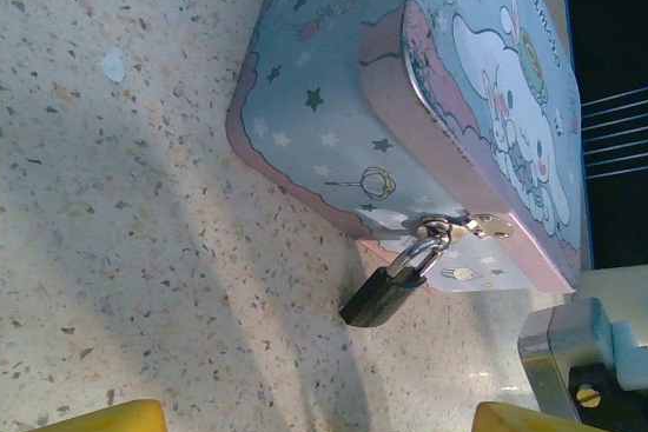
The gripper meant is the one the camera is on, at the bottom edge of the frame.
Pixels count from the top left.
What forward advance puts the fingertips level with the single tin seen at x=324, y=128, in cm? 7.6 centimeters.
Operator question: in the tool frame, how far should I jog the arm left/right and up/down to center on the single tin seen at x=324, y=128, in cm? Right by 0.1 centimeters / up by 4.4 centimeters.
